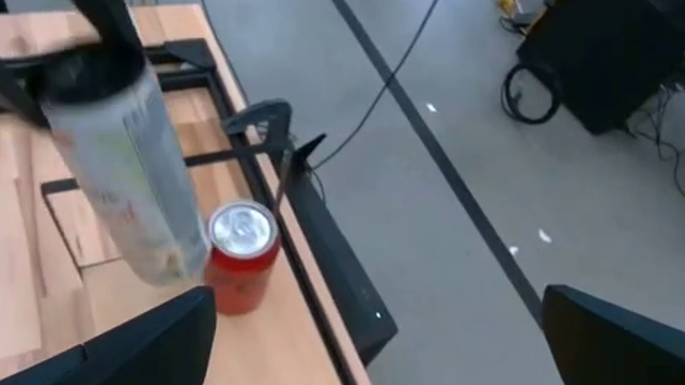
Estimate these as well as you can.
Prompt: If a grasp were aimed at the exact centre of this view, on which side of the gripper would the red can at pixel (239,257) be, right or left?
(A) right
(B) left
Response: B

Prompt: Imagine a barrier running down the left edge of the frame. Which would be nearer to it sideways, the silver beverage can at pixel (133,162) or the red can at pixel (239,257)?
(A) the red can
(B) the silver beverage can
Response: B

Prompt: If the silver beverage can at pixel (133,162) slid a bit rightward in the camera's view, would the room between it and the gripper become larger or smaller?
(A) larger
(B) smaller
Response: B

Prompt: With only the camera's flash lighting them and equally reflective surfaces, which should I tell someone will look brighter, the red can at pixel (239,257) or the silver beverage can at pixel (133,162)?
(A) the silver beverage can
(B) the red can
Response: A

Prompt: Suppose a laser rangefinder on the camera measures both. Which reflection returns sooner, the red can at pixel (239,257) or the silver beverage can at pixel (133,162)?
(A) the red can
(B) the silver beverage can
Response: B

